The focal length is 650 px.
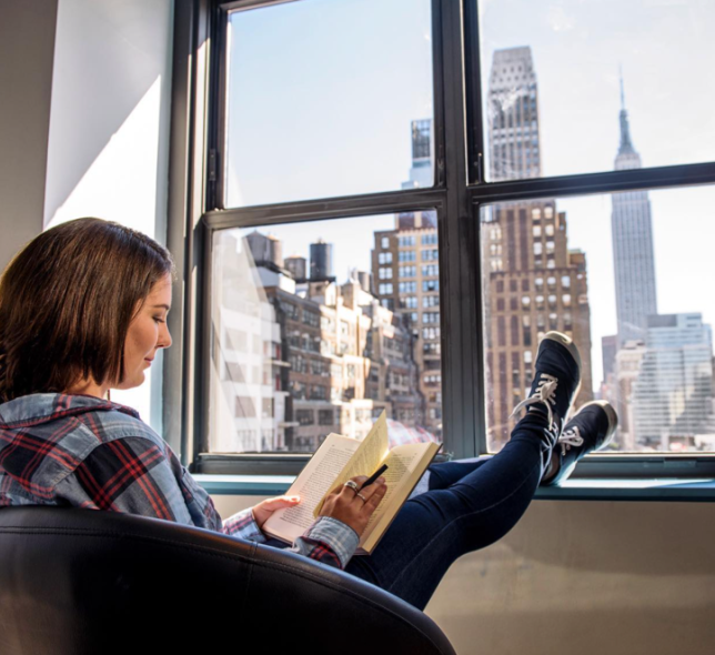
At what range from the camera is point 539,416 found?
150cm

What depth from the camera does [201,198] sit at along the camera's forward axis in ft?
7.07

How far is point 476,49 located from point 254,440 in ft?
4.50

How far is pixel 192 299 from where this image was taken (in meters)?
2.09

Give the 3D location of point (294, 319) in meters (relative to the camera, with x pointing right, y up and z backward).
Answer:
(-0.20, 0.03, -2.06)

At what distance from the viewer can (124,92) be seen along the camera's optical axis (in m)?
1.94

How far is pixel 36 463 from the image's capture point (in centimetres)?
79

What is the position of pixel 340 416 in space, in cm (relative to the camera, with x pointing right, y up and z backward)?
(-5, -27, -198)

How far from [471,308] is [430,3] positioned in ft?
3.19

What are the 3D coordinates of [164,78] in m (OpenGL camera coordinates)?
(-0.63, 0.81, -2.12)

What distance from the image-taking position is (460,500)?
3.87 feet

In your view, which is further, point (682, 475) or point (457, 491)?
point (682, 475)

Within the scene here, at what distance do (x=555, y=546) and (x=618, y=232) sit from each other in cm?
85

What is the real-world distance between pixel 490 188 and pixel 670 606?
1146 mm

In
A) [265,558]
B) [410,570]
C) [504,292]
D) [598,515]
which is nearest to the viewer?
[265,558]

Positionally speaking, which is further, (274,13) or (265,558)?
(274,13)

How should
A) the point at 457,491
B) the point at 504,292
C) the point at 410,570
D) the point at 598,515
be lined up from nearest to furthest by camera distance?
the point at 410,570 → the point at 457,491 → the point at 598,515 → the point at 504,292

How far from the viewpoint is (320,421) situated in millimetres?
1999

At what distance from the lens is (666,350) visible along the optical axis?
1.71m

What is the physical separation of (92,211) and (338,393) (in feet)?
2.87

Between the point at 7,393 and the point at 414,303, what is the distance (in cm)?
121

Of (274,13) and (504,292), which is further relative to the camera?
(274,13)

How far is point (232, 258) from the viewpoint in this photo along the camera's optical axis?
2143mm
